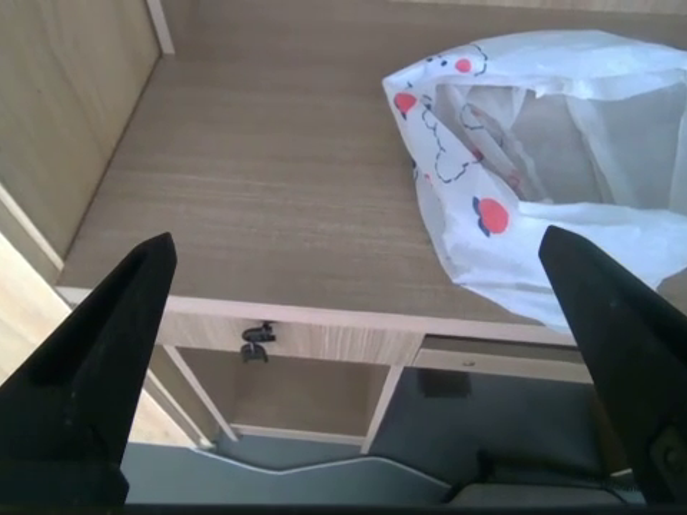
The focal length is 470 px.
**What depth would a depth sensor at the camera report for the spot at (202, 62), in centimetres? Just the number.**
53.8

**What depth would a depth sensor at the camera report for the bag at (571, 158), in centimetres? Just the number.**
47.3

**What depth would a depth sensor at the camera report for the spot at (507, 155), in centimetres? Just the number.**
46.6

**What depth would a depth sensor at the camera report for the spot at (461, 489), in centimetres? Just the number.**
96.1

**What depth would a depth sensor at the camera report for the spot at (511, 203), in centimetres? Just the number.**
31.1

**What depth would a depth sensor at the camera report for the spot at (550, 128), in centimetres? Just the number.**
49.4

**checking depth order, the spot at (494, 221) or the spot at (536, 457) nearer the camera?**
spot at (494, 221)

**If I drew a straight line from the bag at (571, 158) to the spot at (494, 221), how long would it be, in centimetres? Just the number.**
20.4

